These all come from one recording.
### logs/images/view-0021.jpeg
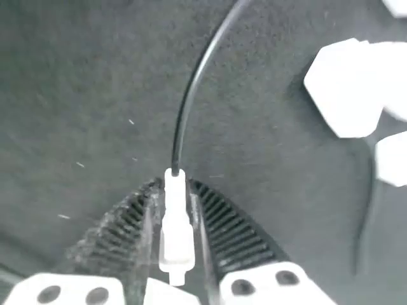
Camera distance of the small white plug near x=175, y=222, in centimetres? 12.0
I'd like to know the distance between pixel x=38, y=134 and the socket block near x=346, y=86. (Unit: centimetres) 15.3
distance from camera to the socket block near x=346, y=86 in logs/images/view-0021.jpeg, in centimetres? 15.0
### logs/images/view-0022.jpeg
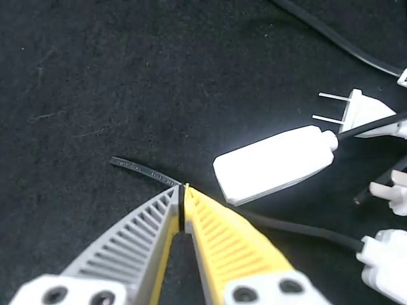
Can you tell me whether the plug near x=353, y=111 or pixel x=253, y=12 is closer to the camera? plug near x=353, y=111
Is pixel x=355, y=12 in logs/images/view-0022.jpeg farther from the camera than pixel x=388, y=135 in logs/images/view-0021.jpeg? no
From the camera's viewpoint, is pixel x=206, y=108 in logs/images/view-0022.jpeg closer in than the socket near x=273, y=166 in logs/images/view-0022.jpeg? no
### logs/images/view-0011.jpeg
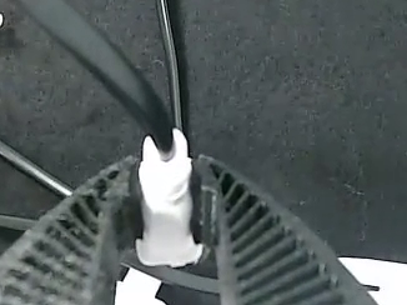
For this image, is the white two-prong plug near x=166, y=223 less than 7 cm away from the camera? no
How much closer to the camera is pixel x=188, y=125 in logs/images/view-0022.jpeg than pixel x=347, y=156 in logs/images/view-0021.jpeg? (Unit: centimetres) 3.7
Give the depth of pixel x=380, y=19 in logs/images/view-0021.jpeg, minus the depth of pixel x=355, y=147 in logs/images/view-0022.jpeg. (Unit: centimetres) 2.3
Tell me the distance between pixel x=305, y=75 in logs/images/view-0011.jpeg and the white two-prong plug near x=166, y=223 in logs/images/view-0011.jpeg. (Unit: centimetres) 11.3
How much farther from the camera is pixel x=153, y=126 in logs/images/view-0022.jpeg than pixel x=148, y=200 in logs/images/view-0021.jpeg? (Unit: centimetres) 4.6
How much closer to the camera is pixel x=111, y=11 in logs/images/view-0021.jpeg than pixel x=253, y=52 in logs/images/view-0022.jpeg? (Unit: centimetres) 3.7
